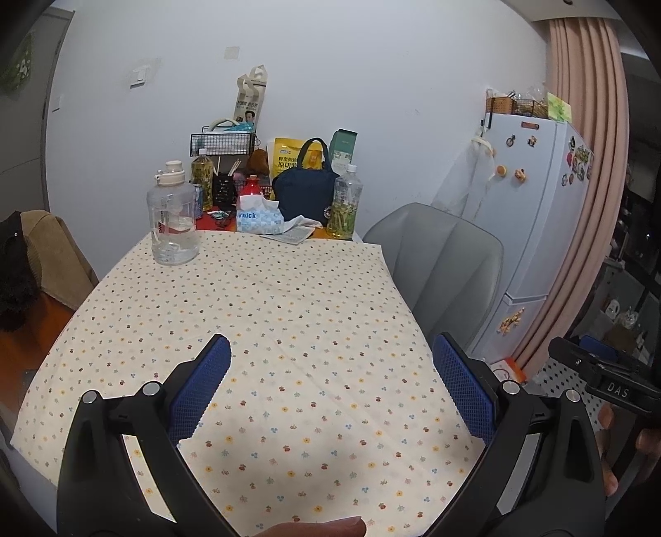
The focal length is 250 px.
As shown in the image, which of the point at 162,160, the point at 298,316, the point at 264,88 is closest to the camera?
the point at 298,316

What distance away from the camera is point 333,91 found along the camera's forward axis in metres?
0.93

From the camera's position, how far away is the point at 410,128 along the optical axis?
3.476 ft

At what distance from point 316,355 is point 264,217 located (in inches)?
18.38

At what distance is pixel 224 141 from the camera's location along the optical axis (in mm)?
845

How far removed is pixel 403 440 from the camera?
9.88 inches

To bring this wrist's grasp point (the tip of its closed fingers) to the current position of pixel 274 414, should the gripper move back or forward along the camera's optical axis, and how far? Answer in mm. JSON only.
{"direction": "forward", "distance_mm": 135}

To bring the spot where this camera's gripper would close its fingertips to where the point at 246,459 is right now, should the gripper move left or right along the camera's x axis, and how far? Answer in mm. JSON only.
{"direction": "left", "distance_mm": 90}

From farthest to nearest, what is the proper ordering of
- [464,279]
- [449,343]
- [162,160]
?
[162,160]
[464,279]
[449,343]

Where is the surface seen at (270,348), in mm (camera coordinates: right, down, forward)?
(-90, 126, 360)

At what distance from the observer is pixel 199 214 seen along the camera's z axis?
0.76 m

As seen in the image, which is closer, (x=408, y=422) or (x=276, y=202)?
(x=408, y=422)

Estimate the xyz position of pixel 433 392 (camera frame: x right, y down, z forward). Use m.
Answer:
(0.154, 0.191, 0.325)

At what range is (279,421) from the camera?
0.845 ft

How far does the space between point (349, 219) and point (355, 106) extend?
0.60 metres

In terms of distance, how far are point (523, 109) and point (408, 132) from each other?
0.64 metres

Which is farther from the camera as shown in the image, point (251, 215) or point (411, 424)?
point (251, 215)

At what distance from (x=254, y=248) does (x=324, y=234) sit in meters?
0.25

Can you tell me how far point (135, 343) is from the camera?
0.29m

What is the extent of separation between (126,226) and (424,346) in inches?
56.40

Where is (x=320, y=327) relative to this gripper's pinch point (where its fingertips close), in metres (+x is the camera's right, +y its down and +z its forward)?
(-0.017, 0.072, 0.294)

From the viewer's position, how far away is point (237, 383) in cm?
29.3

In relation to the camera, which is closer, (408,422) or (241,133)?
(408,422)

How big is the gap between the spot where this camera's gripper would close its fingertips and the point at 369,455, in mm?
216

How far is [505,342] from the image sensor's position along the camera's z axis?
3.703 ft

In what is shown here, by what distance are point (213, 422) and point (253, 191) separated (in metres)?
0.68

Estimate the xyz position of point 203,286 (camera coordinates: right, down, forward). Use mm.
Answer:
(-252, 43, 462)
